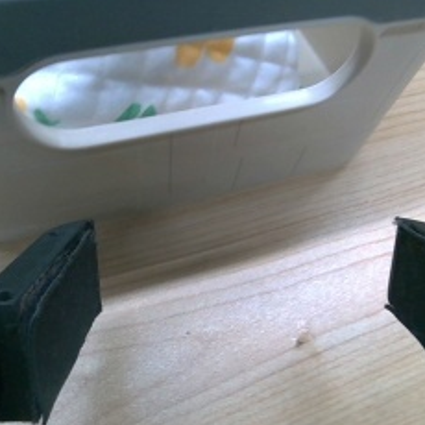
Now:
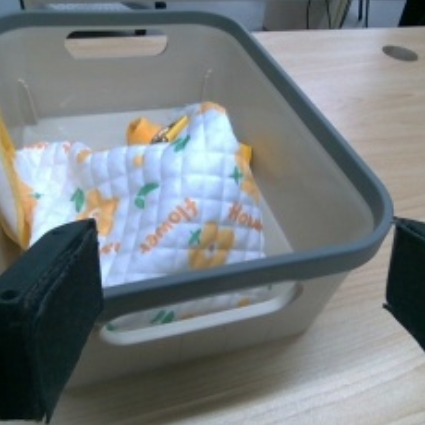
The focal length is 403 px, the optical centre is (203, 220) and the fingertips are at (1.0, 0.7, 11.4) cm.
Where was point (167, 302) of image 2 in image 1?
[134, 40]
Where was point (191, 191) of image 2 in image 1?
out of view
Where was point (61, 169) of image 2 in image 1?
out of view
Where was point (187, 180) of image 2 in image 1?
out of view
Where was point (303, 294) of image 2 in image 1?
[370, 66]
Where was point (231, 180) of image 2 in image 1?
out of view
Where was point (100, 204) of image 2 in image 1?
out of view
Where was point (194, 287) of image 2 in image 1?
[187, 9]
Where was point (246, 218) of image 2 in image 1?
out of view
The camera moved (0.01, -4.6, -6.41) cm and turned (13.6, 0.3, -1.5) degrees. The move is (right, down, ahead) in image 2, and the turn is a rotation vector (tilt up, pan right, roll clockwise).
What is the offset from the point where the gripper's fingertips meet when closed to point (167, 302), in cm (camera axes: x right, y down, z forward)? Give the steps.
Same point in image 1: (134, 40)
Lens distortion: small
Corrected for the turn = (134, 40) rotated by (-13.6, -0.3, 1.5) degrees = (140, 144)
Shift in y = 144 − 302 = -158 px
Pixels from centre = 144 − 220 = -76 px
Depth = (focal length × move down − pixels from centre × move ahead) ÷ shift = (403 × (-4.6) − (-76) × (-6.41)) ÷ (-158) = (-1853.8 − 487.16) ÷ (-158) = -2340.96 ÷ (-158) = 14.8 cm
Right of the camera = (x − centre x) × depth ÷ focal length = (167 − 203) × 14.8 ÷ 403 = -1.3 cm
Down from the camera = (y − centre y) × depth ÷ focal length = (302 − 220) × 14.8 ÷ 403 = 3.0 cm
From the fingertips = (right, down, depth) − fingertips = (-1.3, 3.0, 14.8) − (1.0, 0.7, 11.4) = (-2.3, 2.3, 3.4) cm
Between the fingers? no
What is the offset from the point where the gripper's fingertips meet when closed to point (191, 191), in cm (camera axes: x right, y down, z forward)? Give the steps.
Same point in image 1: out of view, so can't triangulate
Estimated depth ≈ 18.2 cm
Right of the camera = (x − centre x) × depth ÷ focal length = (191 − 203) × 18.2 ÷ 403 = -0.5 cm
Down from the camera = (y − centre y) × depth ÷ focal length = (191 − 220) × 18.2 ÷ 403 = -1.3 cm
From the fingertips = (right, down, depth) − fingertips = (-0.5, -1.3, 18.2) − (1.0, 0.7, 11.4) = (-1.5, -2.0, 6.8) cm
Between the fingers? no
